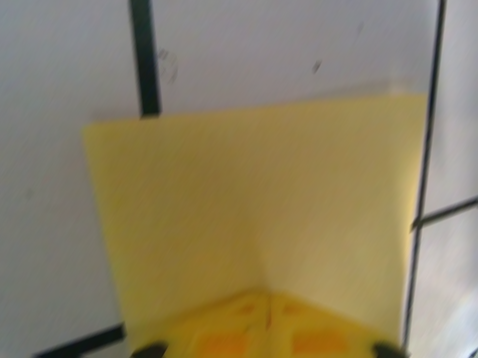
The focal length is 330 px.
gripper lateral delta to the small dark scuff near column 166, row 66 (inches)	left 0.8
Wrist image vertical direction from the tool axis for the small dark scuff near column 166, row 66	up
